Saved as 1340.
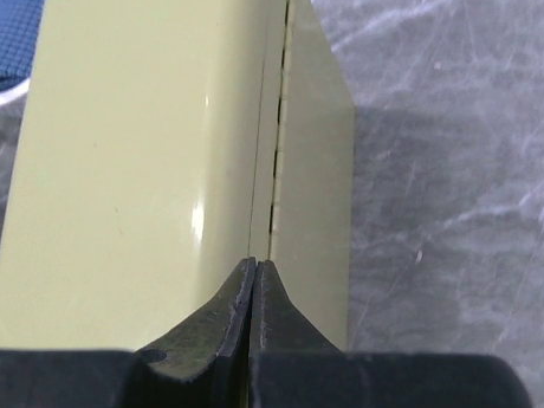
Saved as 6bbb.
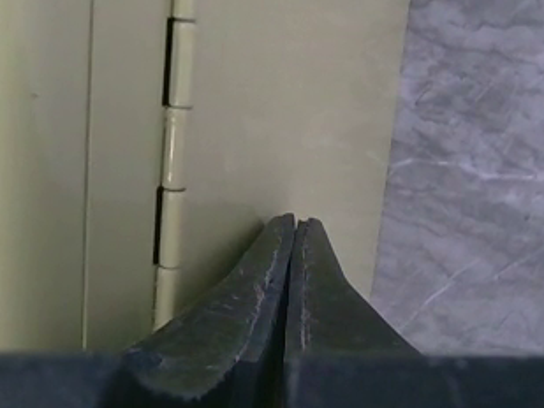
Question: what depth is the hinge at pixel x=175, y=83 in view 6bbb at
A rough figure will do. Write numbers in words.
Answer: Eleven centimetres.

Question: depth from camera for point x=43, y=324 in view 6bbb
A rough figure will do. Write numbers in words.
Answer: Nine centimetres.

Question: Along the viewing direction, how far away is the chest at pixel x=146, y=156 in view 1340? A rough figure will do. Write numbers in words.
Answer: Twenty centimetres.

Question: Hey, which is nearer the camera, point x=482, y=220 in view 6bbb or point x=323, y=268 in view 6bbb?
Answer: Point x=323, y=268 in view 6bbb.

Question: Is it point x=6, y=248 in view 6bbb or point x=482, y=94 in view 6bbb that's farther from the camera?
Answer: Point x=482, y=94 in view 6bbb.

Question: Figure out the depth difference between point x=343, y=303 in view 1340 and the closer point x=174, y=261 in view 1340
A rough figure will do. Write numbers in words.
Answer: Fifteen centimetres.

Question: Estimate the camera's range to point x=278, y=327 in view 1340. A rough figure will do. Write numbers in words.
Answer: Nine centimetres.

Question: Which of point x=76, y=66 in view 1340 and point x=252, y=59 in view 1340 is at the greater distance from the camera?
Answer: Point x=76, y=66 in view 1340.

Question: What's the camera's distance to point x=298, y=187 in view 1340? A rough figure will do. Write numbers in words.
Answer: Twenty-three centimetres.

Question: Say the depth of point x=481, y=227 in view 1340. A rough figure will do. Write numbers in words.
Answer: Thirty-three centimetres.

